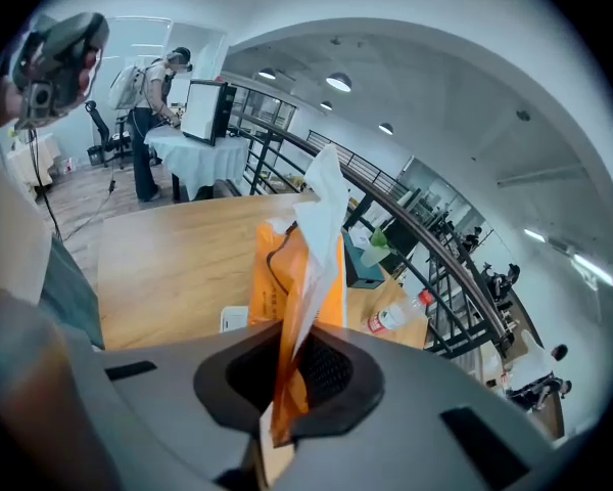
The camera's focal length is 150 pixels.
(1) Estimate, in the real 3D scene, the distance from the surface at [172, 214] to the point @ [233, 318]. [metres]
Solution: Roughly 0.431 metres.
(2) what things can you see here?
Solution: there's an orange packet, a wooden table, a clear bottle with a red cap, a small plant, black railings, a cloth-covered table, ceiling lights and some people.
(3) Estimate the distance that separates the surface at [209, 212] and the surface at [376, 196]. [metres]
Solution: Roughly 0.962 metres.
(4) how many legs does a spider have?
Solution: a spider has eight legs.
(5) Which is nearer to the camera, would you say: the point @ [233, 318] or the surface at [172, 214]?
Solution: The point @ [233, 318].
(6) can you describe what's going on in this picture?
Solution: a gripper is holding up an orange packet with a white tissue-like piece sticking out of it, just over a wooden table. behind it is a bright indoor space with black railings, and a person with a backpack stands at a table covered in a light blue cloth. more people can be seen off to the right.
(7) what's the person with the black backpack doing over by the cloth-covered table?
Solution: the backpack is actually white or light grey, and they're standing at the table with their arms reaching toward it.
